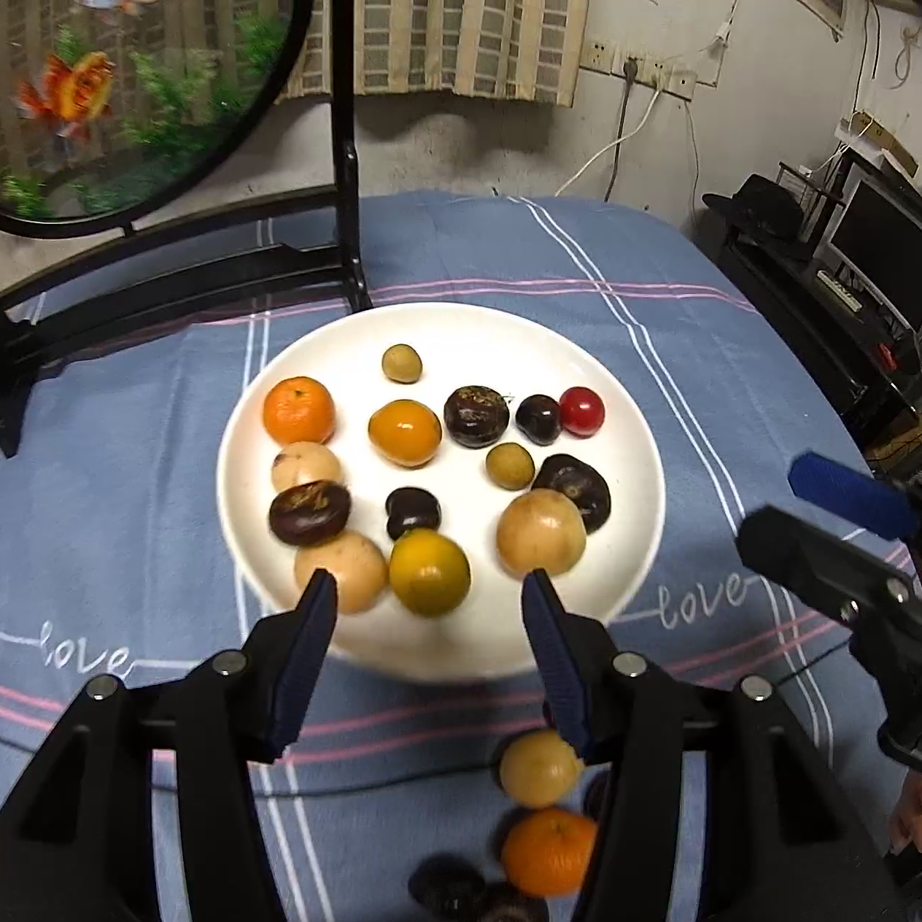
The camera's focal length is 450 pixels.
Input: I need the actual distance from the dark brown fruit at x=308, y=515 to the yellow-green fruit at x=429, y=574, not the on-screen one.
(A) 10.3cm
(B) 5.9cm
Output: B
Input: Camera-wise, the plate or the yellow-green fruit at x=429, y=574, which is closer?
(A) the yellow-green fruit
(B) the plate
Output: A
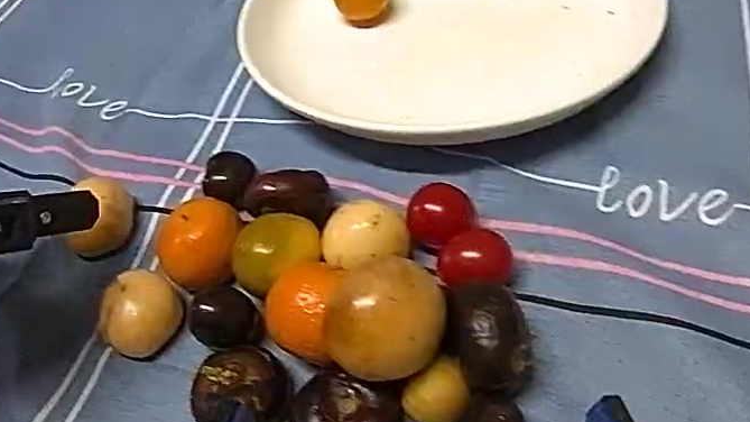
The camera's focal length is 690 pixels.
Input: I need the actual distance from the white oval plate at x=503, y=48 to the larger tan round fruit at x=386, y=311, not the on-screen one.
(A) 21.8cm
(B) 14.0cm
Output: A
Input: Camera-wise, the larger tan round fruit at x=386, y=311 or the white oval plate, which is closer?
(A) the white oval plate
(B) the larger tan round fruit
Output: B
